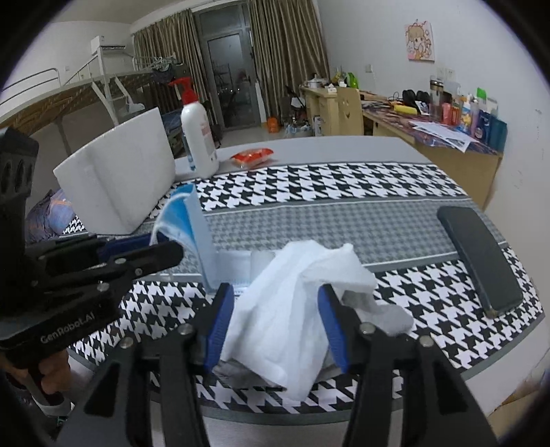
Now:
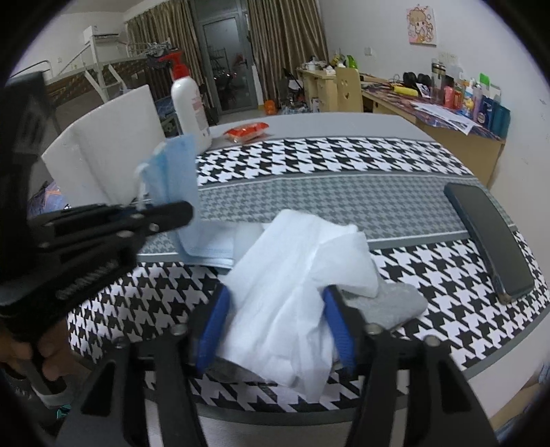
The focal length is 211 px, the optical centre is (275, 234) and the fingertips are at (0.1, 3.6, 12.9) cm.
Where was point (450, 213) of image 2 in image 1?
[442, 235]
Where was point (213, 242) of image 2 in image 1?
[224, 266]
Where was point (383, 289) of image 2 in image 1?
[374, 308]
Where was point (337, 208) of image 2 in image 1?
[336, 235]
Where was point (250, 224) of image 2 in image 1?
[257, 250]
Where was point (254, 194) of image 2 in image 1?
[260, 220]
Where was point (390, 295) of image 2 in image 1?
[379, 314]
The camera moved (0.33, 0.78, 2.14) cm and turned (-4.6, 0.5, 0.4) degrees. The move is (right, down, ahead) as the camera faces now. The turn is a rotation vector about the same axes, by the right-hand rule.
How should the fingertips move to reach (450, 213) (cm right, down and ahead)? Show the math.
Same point in image 1: (442, 235)
Lens distortion: too large to triangulate
Estimated depth ~ 16.6 cm
Right of the camera ~ 18.7 cm
Down from the camera ~ -2.3 cm
From the fingertips = (right, down, depth) - fingertips = (18.7, -2.3, 16.6) - (0.1, 3.6, 12.9) = (18.6, -5.9, 3.7) cm
Between the fingers? no
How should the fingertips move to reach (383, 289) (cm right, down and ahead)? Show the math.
Same point in image 1: (374, 308)
Lens distortion: too large to triangulate
Estimated depth ~ 11.6 cm
Right of the camera ~ 6.7 cm
Down from the camera ~ 3.4 cm
From the fingertips = (right, down, depth) - fingertips = (6.7, 3.4, 11.6) - (0.1, 3.6, 12.9) = (6.6, -0.2, -1.3) cm
Between the fingers? no
